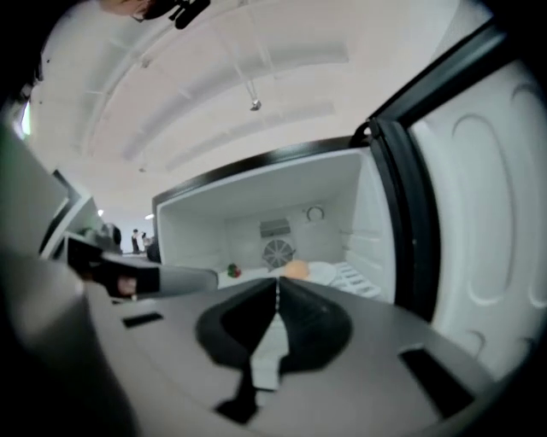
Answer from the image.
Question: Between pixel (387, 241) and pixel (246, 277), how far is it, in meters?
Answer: 0.294

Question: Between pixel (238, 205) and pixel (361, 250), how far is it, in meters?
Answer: 0.257

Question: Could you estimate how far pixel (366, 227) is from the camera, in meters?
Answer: 0.171

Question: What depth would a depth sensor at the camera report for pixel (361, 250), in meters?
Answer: 0.198

